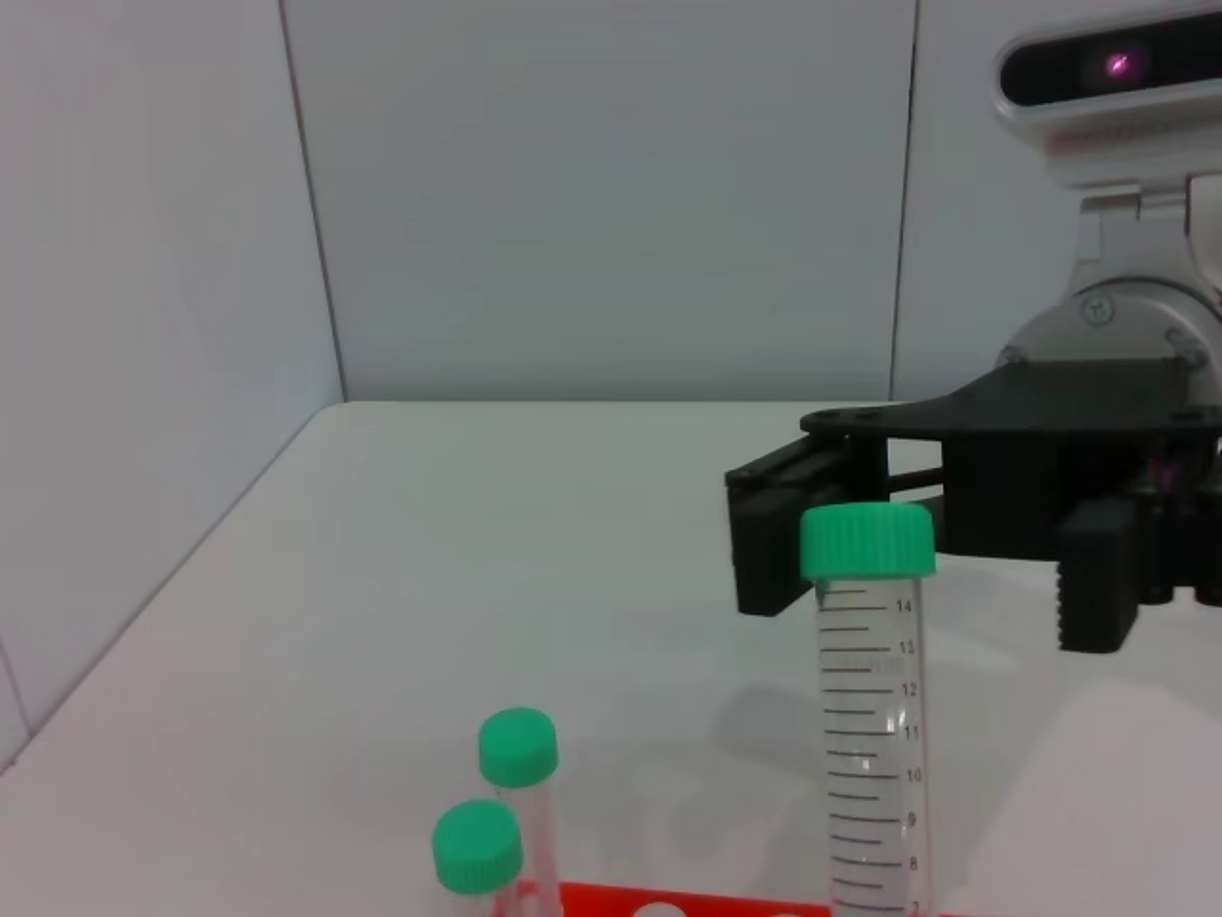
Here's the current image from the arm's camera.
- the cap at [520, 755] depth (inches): 12
